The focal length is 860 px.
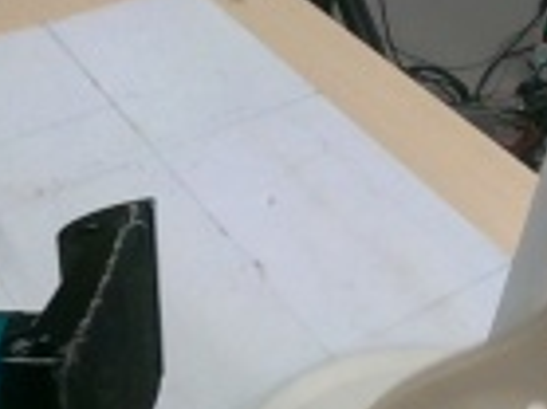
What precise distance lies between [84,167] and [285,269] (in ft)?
0.513

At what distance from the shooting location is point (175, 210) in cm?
52.2

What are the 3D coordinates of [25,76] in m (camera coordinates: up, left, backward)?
(0.093, 0.181, -0.627)

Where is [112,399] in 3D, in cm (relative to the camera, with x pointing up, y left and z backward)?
(-1.9, 1.6, -8.2)

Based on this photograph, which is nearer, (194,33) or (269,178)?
(269,178)

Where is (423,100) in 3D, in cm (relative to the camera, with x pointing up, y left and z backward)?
(7.5, -10.9, -62.6)

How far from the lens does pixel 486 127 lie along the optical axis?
1686 millimetres

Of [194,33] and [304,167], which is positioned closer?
[304,167]

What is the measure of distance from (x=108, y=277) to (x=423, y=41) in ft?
6.278

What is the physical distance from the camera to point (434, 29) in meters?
1.964

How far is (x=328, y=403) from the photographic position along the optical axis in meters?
0.404

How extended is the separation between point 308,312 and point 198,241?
8.3 centimetres

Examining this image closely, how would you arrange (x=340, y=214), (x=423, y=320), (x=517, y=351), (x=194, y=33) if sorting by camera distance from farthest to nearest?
(x=194, y=33) → (x=340, y=214) → (x=423, y=320) → (x=517, y=351)

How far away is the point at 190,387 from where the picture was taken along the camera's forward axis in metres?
0.424

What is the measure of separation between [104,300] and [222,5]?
26.71 inches

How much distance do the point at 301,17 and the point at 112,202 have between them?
0.884ft

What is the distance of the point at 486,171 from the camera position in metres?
0.560

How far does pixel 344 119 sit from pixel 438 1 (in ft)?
5.113

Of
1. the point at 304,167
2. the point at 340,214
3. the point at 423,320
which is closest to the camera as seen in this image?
the point at 423,320

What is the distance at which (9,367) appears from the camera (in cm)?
7.0

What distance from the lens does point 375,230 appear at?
20.18 inches

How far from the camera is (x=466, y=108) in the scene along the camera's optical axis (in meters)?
1.731
